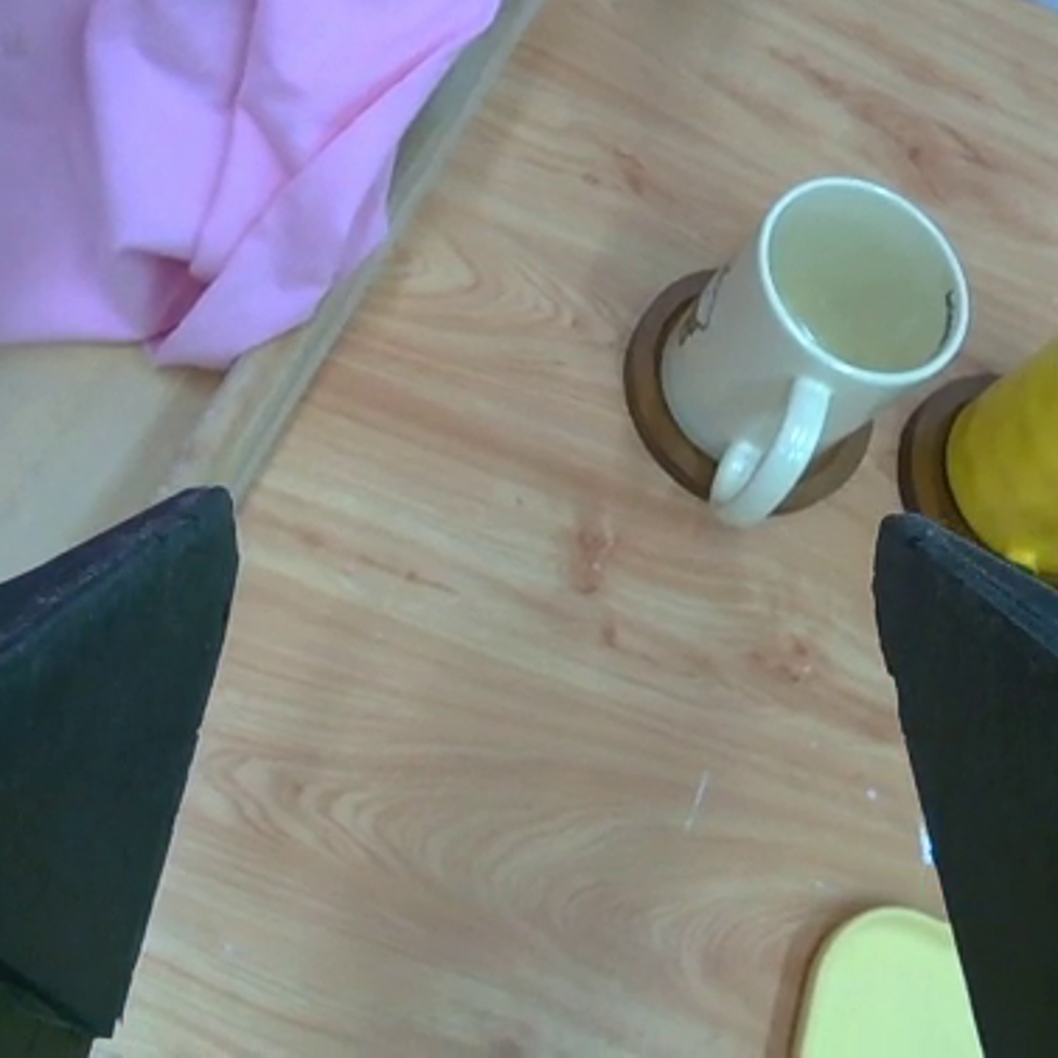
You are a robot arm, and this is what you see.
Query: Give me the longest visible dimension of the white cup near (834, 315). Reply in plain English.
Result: Taking its longest dimension, the white cup near (834, 315) measures about 12.1 centimeters.
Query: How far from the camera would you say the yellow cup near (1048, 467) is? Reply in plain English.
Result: The picture puts the yellow cup near (1048, 467) at a depth of 40.5 centimeters.
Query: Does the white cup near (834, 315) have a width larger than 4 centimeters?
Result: yes
